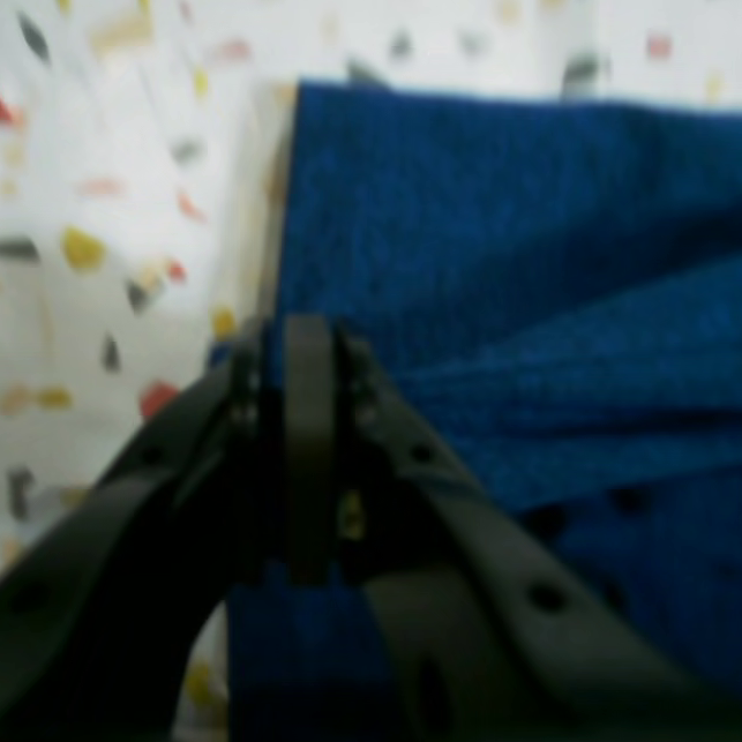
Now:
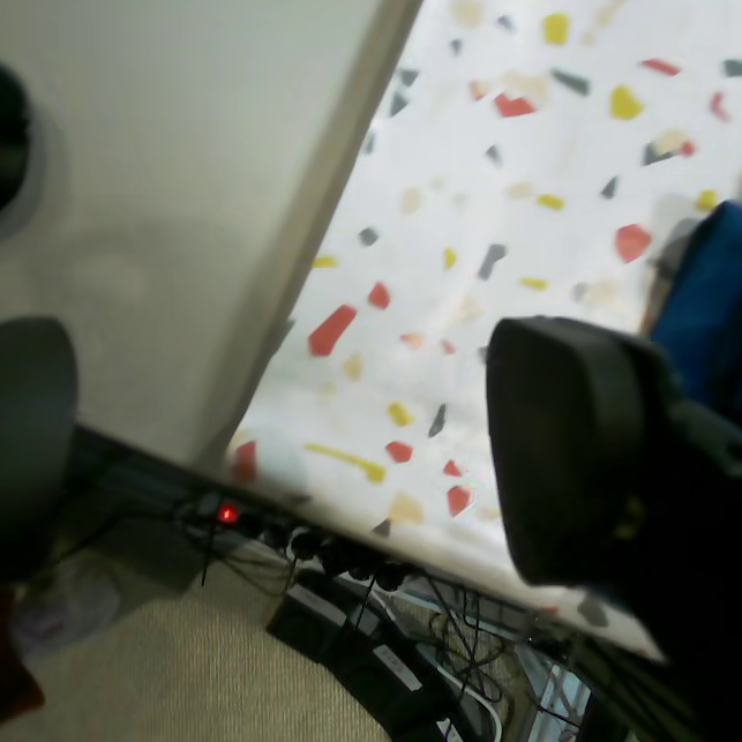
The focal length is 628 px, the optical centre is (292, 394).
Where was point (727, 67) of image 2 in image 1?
[176, 155]
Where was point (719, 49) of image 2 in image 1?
[158, 138]
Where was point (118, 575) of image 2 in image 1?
hidden
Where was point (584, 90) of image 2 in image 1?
[31, 254]
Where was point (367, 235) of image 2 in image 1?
out of view
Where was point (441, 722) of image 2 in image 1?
hidden
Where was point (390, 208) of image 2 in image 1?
out of view
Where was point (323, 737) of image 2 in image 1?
hidden
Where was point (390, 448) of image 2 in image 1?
out of view
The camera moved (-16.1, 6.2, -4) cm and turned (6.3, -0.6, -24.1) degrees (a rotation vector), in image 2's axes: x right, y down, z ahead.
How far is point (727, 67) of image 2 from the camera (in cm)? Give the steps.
Match in image 1: (176, 155)
Lens distortion: small
Without the rotation = (176, 155) rotated by (-6.3, 0.6, 24.1) degrees = (276, 206)
Parallax in x = 276 - 727 = -451 px
Pixels from centre = 276 - 292 = -16 px
Depth = (focal length * move right - pixels from centre * move ahead) / parallax = (628 * (-16.1) - (-16) * (-4)) / (-451) = (-10110.8 - 64) / (-451) = -10174.8 / (-451) = 22.6 cm
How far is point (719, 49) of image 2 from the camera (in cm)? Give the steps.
Match in image 1: (158, 138)
Lens distortion: small
Without the rotation = (158, 138) rotated by (-6.3, 0.6, 24.1) degrees = (267, 185)
Parallax in x = 267 - 719 = -452 px
Pixels from centre = 267 - 292 = -25 px
Depth = (focal length * move right - pixels from centre * move ahead) / parallax = (628 * (-16.1) - (-25) * (-4)) / (-452) = (-10110.8 - 100) / (-452) = -10210.8 / (-452) = 22.6 cm
